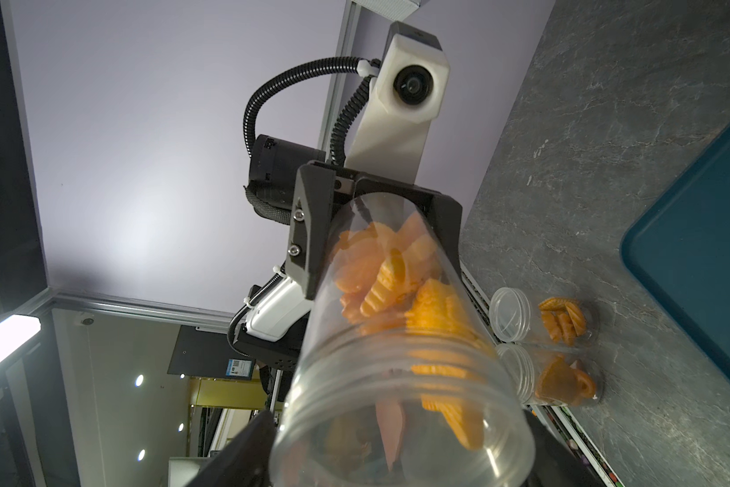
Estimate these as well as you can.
Q: Which side of the fingers is the blue tray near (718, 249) on, and how far over (inches)? Use a full sentence.
A: With respect to the gripper tips, the lateral displacement of the blue tray is 12.3 in to the right.
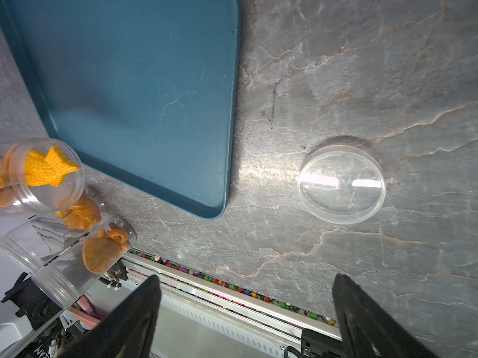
Q: Which side of the fingers is the blue tray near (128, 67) on, and how far over (inches)? Use a full sentence.
A: With respect to the gripper tips, the lateral displacement of the blue tray is 4.8 in to the left.
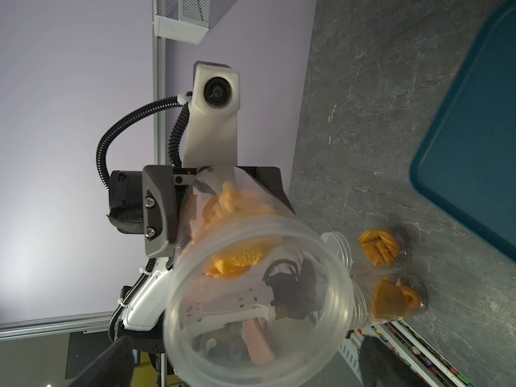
Q: Which side of the fingers is the blue tray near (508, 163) on, and how far over (inches)? Use a full sentence.
A: With respect to the gripper tips, the lateral displacement of the blue tray is 11.1 in to the right.
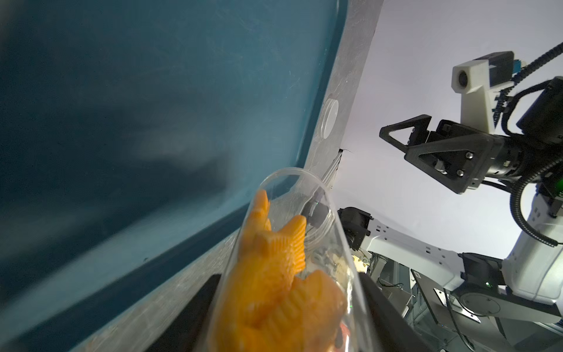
Q: Which side of the fingers is the blue tray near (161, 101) on, and how far over (inches)? Use a full sentence.
A: With respect to the gripper tips, the lateral displacement of the blue tray is 2.0 in to the left.
